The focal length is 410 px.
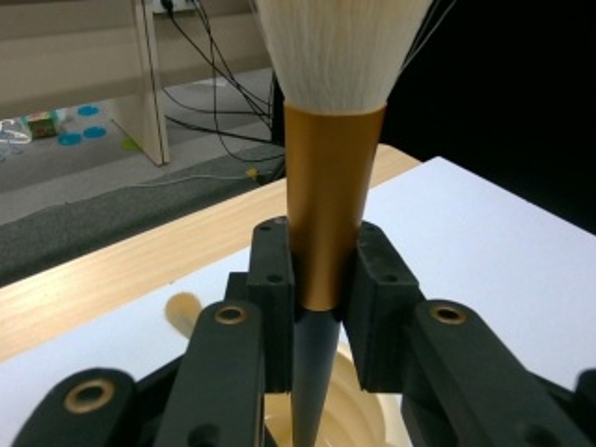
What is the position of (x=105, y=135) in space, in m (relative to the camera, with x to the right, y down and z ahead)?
(-0.903, -0.415, 1.851)

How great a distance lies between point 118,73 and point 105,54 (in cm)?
7.7

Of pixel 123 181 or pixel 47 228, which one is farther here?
pixel 123 181

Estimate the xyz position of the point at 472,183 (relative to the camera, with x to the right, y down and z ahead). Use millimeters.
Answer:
(215, -50, 510)

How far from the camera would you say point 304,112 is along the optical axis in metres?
0.068

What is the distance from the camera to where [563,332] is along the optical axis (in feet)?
1.120

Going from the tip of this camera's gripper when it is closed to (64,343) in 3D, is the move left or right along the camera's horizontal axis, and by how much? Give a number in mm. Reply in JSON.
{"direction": "left", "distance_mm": 177}

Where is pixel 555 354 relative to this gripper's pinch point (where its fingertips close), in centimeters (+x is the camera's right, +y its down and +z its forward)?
(19.8, 9.6, 21.0)

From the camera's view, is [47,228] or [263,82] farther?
[263,82]

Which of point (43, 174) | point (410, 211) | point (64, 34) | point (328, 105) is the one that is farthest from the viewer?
point (43, 174)

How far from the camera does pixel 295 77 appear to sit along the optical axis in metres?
0.064

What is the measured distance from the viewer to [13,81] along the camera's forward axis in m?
1.201

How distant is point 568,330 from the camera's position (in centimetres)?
34.4

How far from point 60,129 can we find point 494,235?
201.1 centimetres

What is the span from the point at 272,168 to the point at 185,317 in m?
1.608

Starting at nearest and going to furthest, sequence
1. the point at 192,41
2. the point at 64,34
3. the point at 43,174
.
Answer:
the point at 64,34, the point at 192,41, the point at 43,174

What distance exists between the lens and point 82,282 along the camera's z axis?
36.0 cm

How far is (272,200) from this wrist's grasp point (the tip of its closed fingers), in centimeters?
37.6

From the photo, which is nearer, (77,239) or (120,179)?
(77,239)

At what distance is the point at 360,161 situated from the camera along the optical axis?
0.074m

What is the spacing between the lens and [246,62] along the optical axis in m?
1.667

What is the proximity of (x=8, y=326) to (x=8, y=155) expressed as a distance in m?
1.707

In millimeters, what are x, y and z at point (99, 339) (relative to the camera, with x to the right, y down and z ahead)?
(-149, 87, 295)

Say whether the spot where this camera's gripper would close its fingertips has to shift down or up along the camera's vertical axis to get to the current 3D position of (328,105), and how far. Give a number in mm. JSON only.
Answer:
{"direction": "up", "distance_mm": 27}

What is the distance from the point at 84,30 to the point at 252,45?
637mm

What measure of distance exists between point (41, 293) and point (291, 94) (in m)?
0.368

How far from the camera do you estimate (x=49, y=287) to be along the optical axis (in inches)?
13.86
